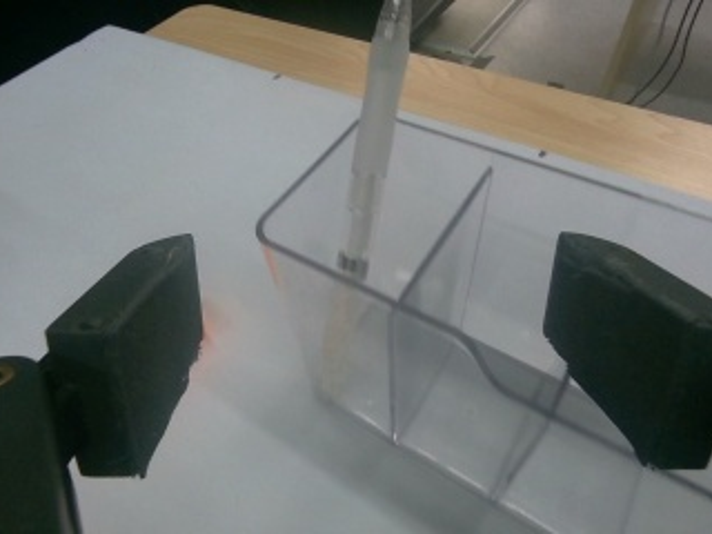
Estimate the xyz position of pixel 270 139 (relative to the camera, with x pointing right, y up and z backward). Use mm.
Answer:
(-57, 84, -317)

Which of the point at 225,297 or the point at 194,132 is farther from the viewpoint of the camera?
the point at 194,132

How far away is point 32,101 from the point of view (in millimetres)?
366

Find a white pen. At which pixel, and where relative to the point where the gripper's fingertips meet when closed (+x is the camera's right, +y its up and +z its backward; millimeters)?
(374, 134), offset (1, 46, -33)

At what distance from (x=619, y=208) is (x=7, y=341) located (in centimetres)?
26.6

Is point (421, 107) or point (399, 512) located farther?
point (421, 107)

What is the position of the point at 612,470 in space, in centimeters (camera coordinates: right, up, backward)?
(5.9, -4.7, -11.2)

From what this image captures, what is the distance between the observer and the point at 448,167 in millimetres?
152

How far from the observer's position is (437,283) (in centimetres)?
14.5

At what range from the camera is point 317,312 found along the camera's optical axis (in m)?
0.139

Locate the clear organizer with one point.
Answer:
(490, 334)

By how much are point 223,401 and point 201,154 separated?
0.174m

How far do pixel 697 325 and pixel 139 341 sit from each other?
0.080 metres

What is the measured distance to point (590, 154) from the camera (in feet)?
1.044

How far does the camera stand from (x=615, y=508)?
5.02 inches

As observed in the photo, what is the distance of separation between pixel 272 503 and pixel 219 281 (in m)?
0.112

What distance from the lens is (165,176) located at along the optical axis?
0.985ft

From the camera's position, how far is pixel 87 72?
1.269 feet

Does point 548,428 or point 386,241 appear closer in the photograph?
point 548,428
